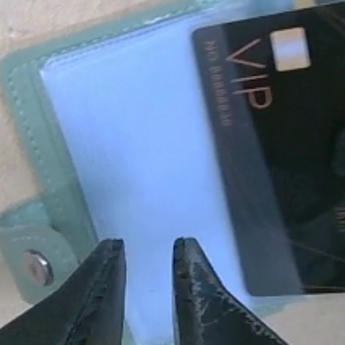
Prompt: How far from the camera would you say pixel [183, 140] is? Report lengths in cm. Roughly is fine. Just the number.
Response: 19

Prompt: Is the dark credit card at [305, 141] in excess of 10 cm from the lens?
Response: Yep

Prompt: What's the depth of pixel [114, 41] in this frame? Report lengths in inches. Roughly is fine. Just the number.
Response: 7

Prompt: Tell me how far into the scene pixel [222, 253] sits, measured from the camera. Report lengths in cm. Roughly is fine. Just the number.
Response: 20

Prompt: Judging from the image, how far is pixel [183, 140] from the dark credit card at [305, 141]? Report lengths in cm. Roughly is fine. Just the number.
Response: 4

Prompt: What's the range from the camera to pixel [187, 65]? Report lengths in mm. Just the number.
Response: 182

